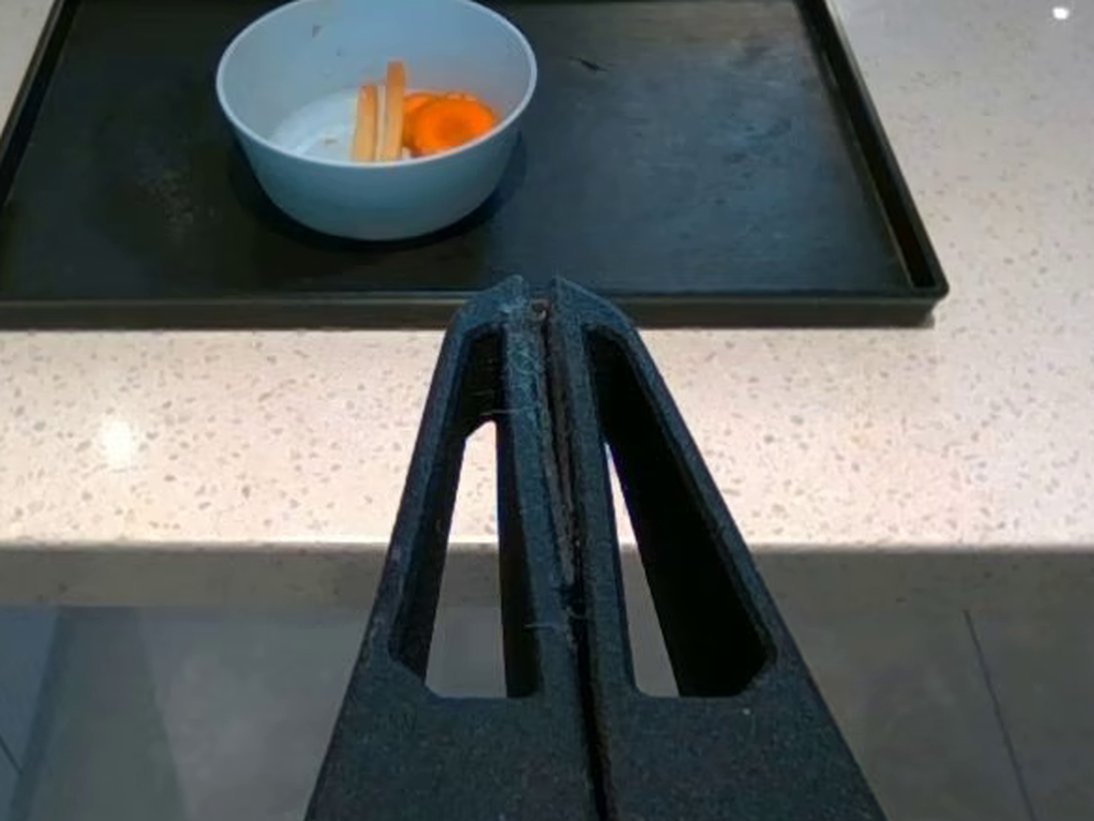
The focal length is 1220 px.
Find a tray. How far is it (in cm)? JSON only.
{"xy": [702, 195], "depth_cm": 48.7}
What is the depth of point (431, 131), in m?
0.487
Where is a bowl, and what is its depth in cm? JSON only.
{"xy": [320, 45], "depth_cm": 50.3}
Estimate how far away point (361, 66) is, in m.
0.513
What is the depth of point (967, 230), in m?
0.486
